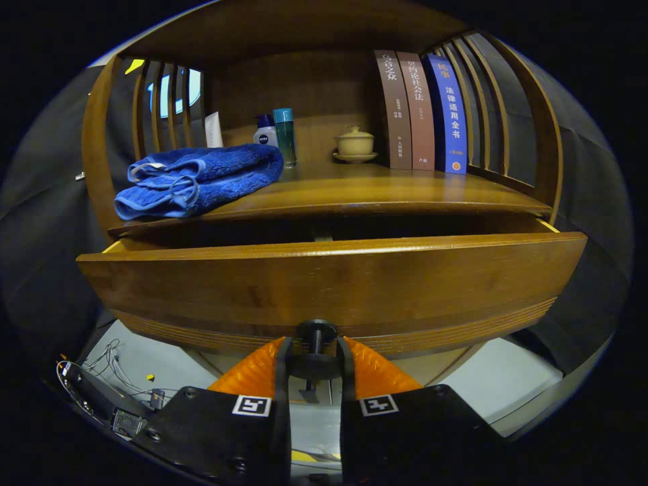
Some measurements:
The depth of pixel (311, 362) is 10.0 cm.
Measured point to point, pixel (329, 365) and pixel (236, 399) are 5.7 cm apart.
Going straight from pixel (207, 181) to pixel (156, 163) covers 12.3 cm.
Pixel (311, 362) lies at a distance from pixel (333, 145) of about 47.2 cm.
The depth at pixel (207, 181) is 18.3 cm.
Of pixel (329, 365) and pixel (156, 163), the camera is closer to pixel (329, 365).
The depth of pixel (236, 399) is 5.7 cm.
From the lens, pixel (333, 145) is about 44.6 cm away.
